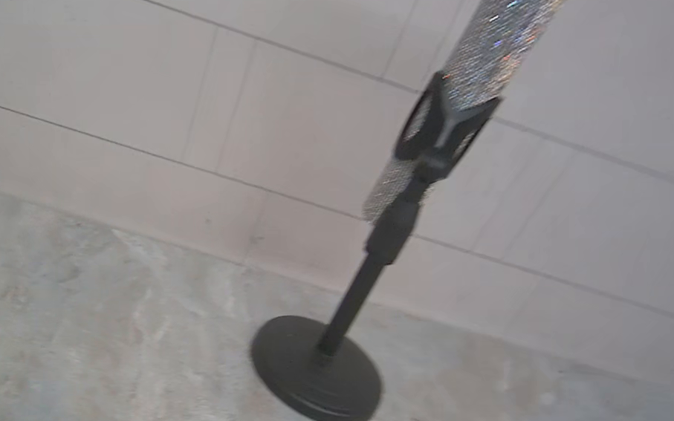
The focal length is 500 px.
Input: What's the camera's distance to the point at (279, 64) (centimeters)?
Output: 47.6
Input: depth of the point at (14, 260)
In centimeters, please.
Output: 35.0
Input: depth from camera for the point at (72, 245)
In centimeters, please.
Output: 40.2
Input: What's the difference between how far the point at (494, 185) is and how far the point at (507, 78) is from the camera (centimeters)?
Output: 21.7
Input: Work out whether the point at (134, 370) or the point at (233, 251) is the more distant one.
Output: point at (233, 251)
